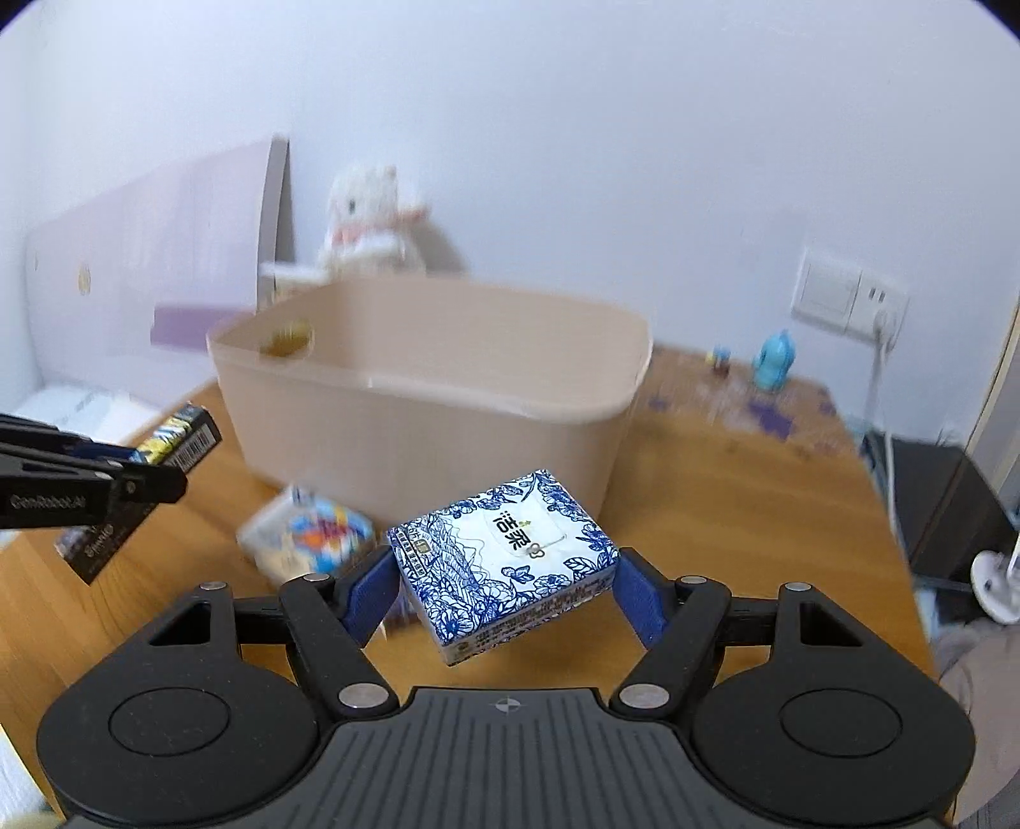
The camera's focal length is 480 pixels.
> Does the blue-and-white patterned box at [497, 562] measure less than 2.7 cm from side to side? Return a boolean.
false
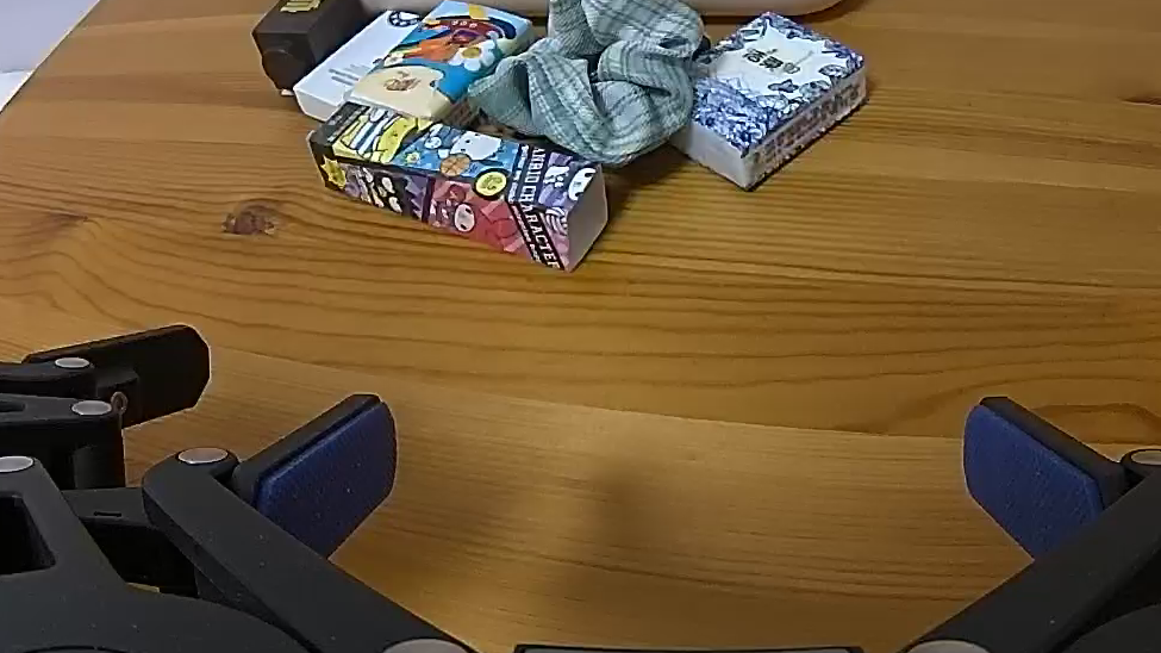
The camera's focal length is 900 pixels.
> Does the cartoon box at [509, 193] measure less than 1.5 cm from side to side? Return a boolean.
false
